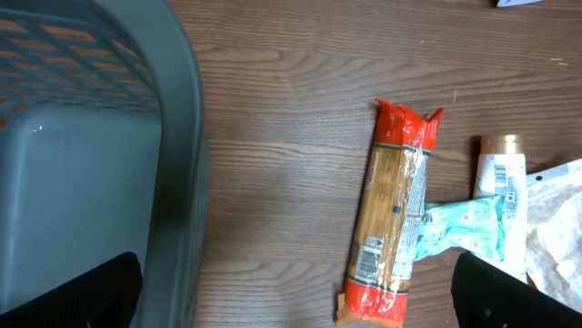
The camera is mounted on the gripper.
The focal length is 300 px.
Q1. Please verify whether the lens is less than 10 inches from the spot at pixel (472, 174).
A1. No

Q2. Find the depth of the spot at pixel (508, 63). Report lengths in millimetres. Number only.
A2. 425

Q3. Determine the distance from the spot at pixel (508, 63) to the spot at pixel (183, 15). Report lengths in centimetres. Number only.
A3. 46.5

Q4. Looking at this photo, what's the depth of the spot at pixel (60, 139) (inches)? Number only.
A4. 13.8

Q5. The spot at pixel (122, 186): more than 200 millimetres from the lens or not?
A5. Yes

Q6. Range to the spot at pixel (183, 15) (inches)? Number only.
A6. 15.4

